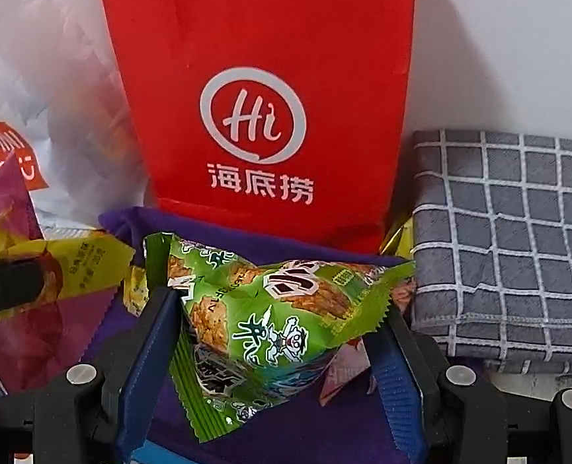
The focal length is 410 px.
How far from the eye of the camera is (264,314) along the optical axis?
0.10 meters

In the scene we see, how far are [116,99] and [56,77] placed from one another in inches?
2.93

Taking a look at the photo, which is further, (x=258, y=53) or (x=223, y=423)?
(x=258, y=53)

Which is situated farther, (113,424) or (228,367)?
(228,367)

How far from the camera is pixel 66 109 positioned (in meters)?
0.32

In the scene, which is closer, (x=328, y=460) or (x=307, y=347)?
(x=307, y=347)

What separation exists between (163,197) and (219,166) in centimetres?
8.4

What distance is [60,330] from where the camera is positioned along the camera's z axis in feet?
0.54

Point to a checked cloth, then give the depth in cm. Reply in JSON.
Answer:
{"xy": [555, 245], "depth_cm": 31.7}

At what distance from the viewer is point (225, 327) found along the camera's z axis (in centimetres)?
9.8

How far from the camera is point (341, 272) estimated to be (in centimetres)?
10.6

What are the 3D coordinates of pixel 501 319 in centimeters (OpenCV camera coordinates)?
(16.5, 7.0, 27.8)

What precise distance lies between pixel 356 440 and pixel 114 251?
0.702 ft

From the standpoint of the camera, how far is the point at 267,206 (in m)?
0.36

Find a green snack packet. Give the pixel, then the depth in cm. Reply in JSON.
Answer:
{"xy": [277, 324], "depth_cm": 9.3}

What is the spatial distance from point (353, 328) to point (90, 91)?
1.147 ft

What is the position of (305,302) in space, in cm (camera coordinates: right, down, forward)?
(0.5, 1.7, 9.6)

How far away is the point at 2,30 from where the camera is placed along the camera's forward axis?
245 mm

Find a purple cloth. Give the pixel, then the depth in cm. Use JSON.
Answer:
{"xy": [297, 443], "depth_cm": 26.9}

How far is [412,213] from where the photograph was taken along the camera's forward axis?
1.159 ft
